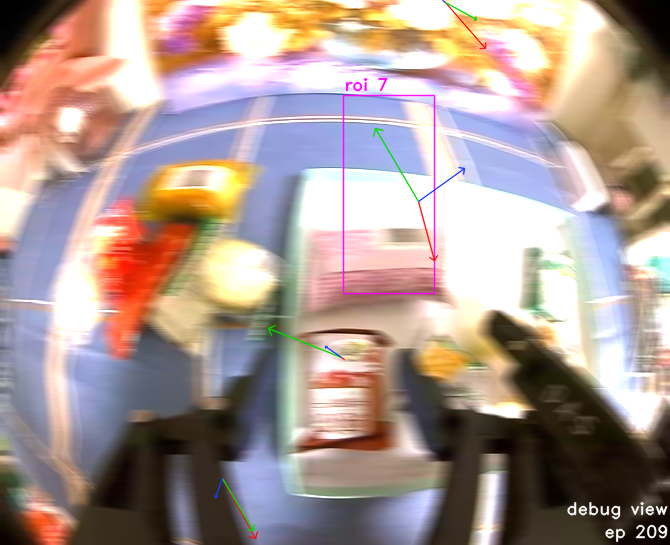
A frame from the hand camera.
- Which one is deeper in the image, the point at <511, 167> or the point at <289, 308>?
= point at <511, 167>
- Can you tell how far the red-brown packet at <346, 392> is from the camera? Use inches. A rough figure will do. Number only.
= 6
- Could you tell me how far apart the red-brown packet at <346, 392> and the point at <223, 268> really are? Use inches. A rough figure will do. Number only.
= 4
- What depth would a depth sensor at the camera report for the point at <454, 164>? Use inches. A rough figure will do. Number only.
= 9
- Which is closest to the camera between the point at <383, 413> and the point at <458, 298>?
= point at <383, 413>
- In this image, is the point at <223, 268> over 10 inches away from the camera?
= Nope.
